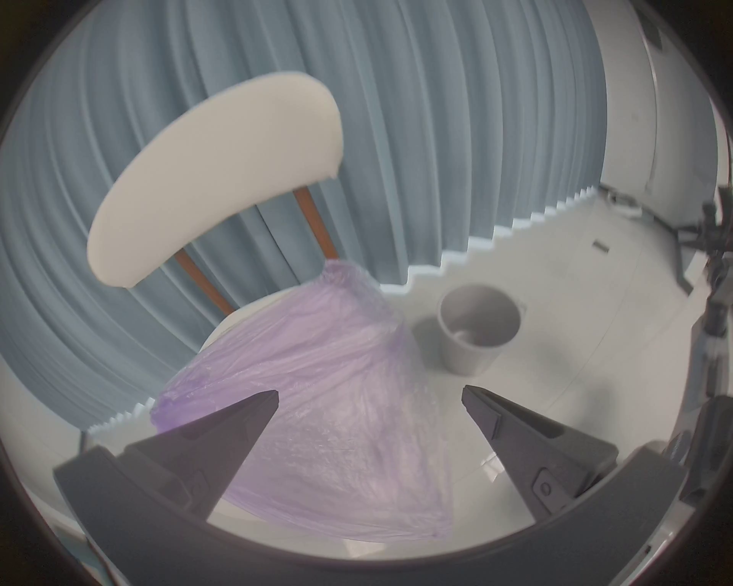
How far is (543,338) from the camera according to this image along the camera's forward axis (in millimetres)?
566

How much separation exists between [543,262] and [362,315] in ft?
3.422

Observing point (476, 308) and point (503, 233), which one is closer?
point (476, 308)

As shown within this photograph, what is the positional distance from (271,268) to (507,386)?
85.1 centimetres

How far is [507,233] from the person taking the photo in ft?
3.293

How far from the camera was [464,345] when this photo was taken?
41.6 centimetres

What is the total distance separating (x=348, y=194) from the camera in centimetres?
64.5

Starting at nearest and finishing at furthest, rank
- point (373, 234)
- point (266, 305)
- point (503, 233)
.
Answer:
1. point (266, 305)
2. point (373, 234)
3. point (503, 233)

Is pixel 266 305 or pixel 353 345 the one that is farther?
pixel 266 305

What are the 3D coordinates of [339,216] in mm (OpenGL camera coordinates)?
(-83, 240, -586)

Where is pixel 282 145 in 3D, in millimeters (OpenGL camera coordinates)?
(-109, 192, -208)

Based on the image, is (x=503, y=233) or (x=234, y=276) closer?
(x=234, y=276)

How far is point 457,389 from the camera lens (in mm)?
557

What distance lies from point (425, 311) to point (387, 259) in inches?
10.39

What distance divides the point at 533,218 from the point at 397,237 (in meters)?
1.111

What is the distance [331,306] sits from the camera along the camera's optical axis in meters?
0.329

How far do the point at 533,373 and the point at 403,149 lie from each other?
873 mm

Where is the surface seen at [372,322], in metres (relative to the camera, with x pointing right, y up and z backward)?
(0.008, -0.040, -0.279)

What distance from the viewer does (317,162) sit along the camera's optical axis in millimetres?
224

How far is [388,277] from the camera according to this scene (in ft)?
2.894

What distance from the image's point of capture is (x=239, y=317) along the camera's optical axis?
376 millimetres

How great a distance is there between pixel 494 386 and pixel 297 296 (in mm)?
630

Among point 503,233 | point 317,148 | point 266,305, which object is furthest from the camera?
point 503,233
